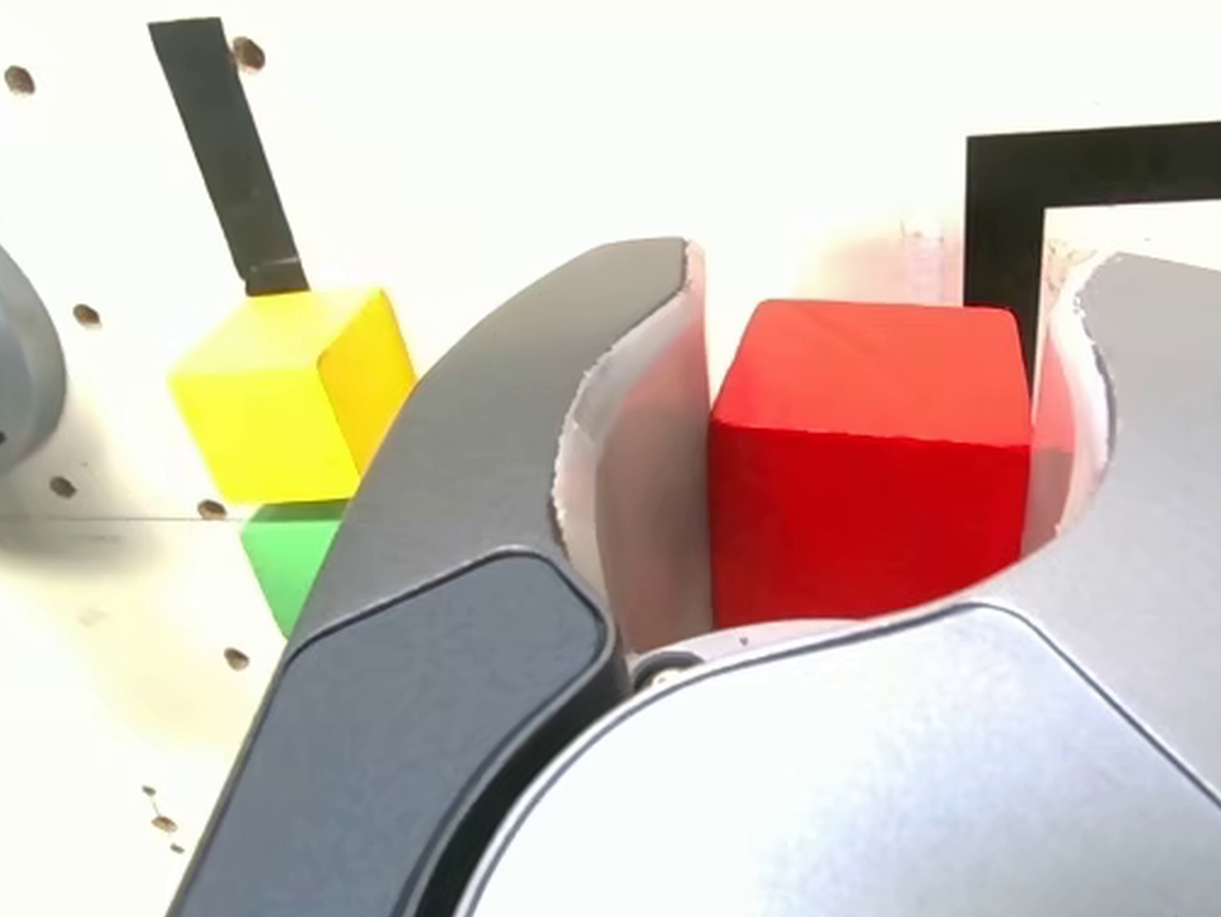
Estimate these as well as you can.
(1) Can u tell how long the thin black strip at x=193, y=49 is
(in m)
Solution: 0.072 m
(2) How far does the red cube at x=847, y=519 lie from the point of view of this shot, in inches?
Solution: 4.7 in
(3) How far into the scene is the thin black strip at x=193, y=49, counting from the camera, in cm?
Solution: 22.8 cm
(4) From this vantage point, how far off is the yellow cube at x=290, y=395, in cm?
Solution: 22.2 cm
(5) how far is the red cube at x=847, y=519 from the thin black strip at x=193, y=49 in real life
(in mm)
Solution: 201 mm
